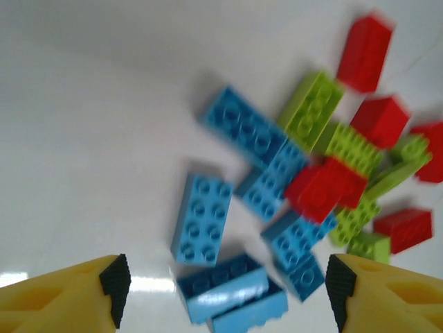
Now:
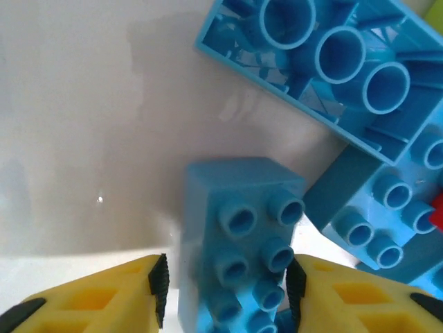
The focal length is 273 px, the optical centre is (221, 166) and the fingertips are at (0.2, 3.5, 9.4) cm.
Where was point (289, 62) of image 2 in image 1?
[231, 129]
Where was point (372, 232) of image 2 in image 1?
[262, 200]
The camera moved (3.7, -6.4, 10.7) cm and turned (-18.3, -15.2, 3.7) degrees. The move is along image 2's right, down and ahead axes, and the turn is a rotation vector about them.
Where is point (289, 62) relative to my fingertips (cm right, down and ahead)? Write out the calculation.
In image 1: (231, 129)
Lens distortion: small
With the camera's turn undone = (231, 129) rotated by (18.3, 15.2, -3.7) degrees = (306, 25)
Shift in y = 25 − 62 = -37 px
Pixels from centre = 25 − 166 = -141 px
Depth = (focal length × move down − pixels from centre × move ahead) ÷ shift = (273 × (-6.4) − (-141) × 10.7) ÷ (-37) = (-1747.2 − (-1508.7)) ÷ (-37) = -238.5 ÷ (-37) = 6.4 cm
Right of the camera = (x − centre x) × depth ÷ focal length = (289 − 221) × 6.4 ÷ 273 = 1.6 cm
Down from the camera = (y − centre y) × depth ÷ focal length = (62 − 166) × 6.4 ÷ 273 = -2.4 cm
From the fingertips = (right, down, depth) − fingertips = (1.6, -2.4, 6.4) − (0.2, 3.5, 9.4) = (1.4, -5.9, -3.0) cm
Between the fingers? no
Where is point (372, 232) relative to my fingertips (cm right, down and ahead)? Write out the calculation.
In image 1: (262, 200)
Lens distortion: small
With the camera's turn undone = (262, 200) rotated by (18.3, 15.2, -3.7) degrees = (342, 105)
Shift in y = 105 − 232 = -127 px
Pixels from centre = 105 − 166 = -61 px
Depth = (focal length × move down − pixels from centre × move ahead) ÷ shift = (273 × (-6.4) − (-61) × 10.7) ÷ (-127) = (-1747.2 − (-652.7)) ÷ (-127) = -1094.5 ÷ (-127) = 8.6 cm
Right of the camera = (x − centre x) × depth ÷ focal length = (372 − 221) × 8.6 ÷ 273 = 4.8 cm
Down from the camera = (y − centre y) × depth ÷ focal length = (232 − 166) × 8.6 ÷ 273 = 2.1 cm
From the fingertips = (right, down, depth) − fingertips = (4.8, 2.1, 8.6) − (0.2, 3.5, 9.4) = (4.6, -1.4, -0.8) cm
Between the fingers? maybe
